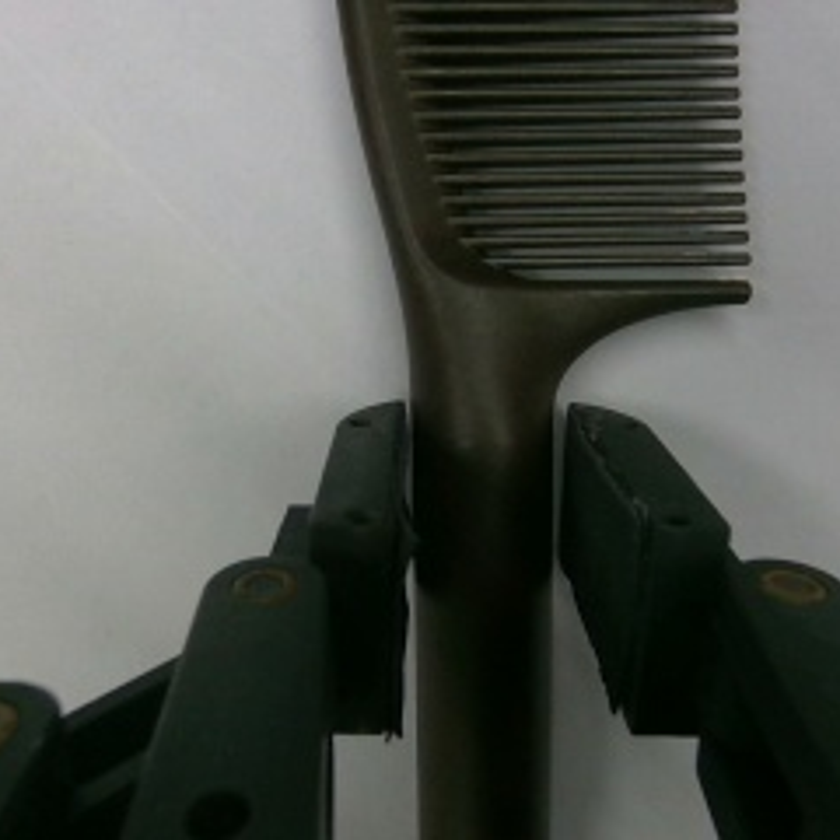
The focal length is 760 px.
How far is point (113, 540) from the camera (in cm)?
11.6
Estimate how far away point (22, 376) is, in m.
0.11
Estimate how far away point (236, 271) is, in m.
0.11
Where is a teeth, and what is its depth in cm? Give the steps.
Location: (575, 96)
Opposite edges: (421, 138), (740, 138)
Apparent span = 740 − 421 = 319 px
True span ≈ 3.4 cm
Depth = focal length × true span ÷ apparent span = 760 × 3.4 ÷ 319 = 8.1 cm
